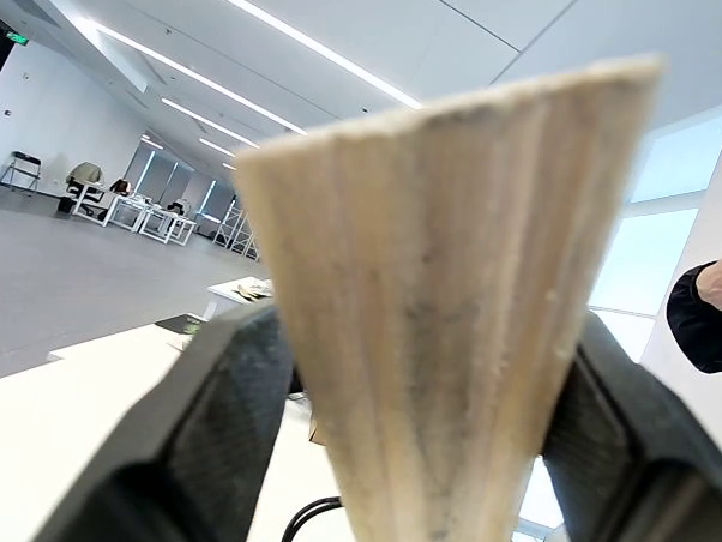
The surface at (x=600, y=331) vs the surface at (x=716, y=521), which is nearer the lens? The surface at (x=716, y=521).
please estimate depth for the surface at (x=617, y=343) 0.060 m.
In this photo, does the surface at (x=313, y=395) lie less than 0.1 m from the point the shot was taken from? Yes.
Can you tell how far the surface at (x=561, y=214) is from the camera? 0.050 m.
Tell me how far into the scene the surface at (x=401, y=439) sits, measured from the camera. 0.067 m.
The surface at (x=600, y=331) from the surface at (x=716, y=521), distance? 0.030 m.
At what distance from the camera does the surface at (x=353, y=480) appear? 0.075 m.
